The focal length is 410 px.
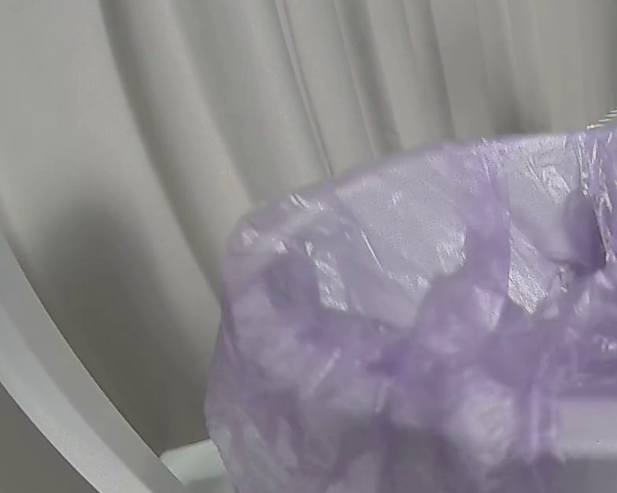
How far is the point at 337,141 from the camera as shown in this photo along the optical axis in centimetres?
51.6

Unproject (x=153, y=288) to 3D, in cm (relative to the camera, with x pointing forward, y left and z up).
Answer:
(38.4, 13.9, -3.2)

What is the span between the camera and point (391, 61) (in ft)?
1.901

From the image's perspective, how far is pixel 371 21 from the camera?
560mm

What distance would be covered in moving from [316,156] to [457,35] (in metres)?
0.457

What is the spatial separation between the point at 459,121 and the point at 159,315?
0.629 meters

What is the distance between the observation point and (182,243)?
0.382 meters

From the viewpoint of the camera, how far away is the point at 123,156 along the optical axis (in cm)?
35.8

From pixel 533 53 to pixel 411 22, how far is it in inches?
17.62

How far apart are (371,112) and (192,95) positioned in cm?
26.4

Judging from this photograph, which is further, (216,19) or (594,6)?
(594,6)

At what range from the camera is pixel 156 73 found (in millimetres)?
427

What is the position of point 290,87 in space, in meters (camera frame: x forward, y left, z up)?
(0.442, 0.025, 0.162)

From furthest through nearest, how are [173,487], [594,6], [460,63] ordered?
1. [594,6]
2. [460,63]
3. [173,487]

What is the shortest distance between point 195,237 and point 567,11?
1.325m

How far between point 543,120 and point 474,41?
1.317 ft

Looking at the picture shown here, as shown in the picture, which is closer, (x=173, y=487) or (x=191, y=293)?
(x=173, y=487)

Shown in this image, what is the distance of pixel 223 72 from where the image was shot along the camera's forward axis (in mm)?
430

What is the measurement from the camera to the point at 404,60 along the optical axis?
588 mm

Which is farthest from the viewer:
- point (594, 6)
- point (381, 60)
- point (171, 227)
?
point (594, 6)

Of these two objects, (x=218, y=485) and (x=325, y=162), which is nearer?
(x=218, y=485)

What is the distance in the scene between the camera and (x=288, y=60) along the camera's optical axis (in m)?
0.442

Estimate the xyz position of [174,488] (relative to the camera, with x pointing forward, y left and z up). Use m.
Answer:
(0.199, 0.079, -0.118)
